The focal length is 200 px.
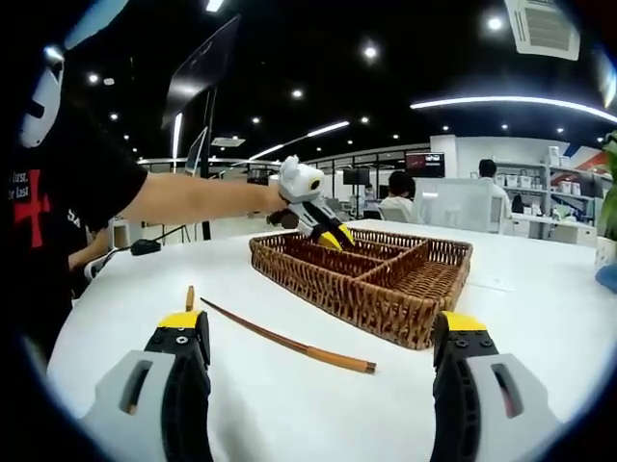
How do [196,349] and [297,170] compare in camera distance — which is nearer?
[196,349]

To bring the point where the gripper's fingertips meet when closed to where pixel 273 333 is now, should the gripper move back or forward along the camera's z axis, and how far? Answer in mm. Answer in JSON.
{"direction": "forward", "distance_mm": 48}

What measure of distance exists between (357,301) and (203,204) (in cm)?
30.5

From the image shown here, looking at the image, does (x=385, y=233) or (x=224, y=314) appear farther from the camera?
(x=385, y=233)

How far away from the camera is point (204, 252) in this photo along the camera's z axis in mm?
463

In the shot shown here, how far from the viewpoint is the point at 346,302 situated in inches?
7.86

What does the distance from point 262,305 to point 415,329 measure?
0.184m

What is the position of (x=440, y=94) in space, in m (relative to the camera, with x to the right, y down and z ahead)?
(2.021, -2.148, 2.411)

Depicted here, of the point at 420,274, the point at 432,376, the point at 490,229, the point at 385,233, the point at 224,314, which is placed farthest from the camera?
the point at 490,229

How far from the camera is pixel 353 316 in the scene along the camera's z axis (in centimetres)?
19.4

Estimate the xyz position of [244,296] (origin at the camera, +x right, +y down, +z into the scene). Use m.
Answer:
(-0.103, 0.103, 0.259)

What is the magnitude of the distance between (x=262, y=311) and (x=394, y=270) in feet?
0.591

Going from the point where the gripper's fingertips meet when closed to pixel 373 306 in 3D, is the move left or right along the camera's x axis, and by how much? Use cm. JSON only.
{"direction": "right", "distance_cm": 4.0}

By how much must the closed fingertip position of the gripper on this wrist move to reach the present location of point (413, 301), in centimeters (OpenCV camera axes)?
(6.6, 0.8, 1.6)

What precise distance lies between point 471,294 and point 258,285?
33.1 cm

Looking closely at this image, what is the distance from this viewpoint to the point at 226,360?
0.134 m

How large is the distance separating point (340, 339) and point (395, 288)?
0.120m

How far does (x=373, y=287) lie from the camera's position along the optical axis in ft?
0.568

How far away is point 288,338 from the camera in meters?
0.178

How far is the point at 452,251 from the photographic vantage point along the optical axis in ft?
1.049

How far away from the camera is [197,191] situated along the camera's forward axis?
0.318 metres

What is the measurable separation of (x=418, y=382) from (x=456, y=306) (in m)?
0.139

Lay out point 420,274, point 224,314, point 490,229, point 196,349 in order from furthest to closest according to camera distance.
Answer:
point 490,229 > point 420,274 > point 224,314 > point 196,349

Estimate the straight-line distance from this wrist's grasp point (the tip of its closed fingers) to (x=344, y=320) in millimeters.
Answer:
93

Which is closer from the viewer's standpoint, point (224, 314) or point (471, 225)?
point (224, 314)

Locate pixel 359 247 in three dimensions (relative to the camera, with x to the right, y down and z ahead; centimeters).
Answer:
(8.0, 4.7, 39.1)

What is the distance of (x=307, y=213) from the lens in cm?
37.9
